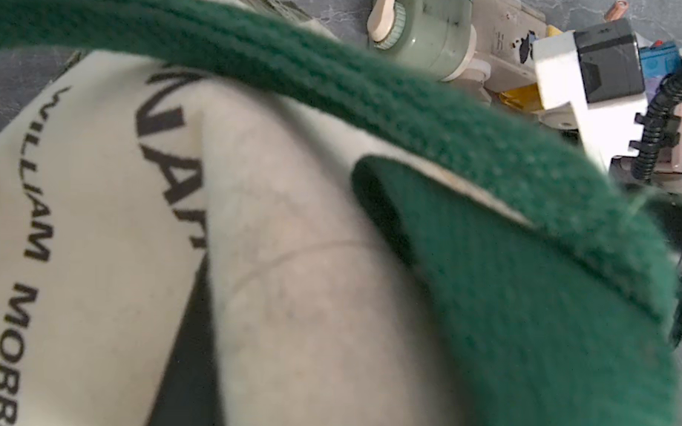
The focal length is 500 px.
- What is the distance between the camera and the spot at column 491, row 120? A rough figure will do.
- About 7 centimetres.
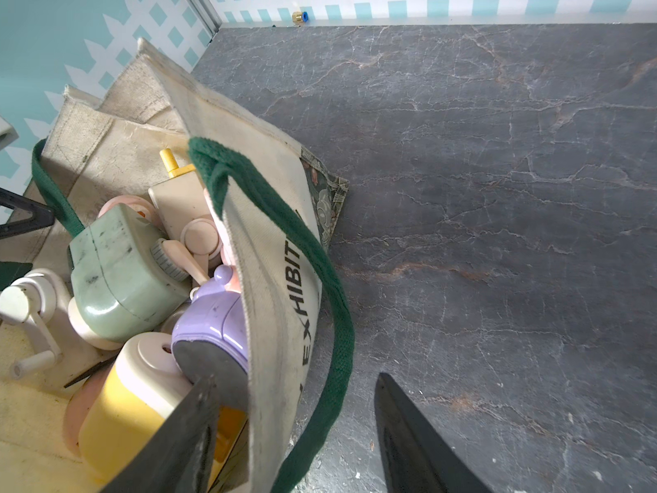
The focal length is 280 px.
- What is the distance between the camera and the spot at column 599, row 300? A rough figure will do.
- About 23 centimetres.
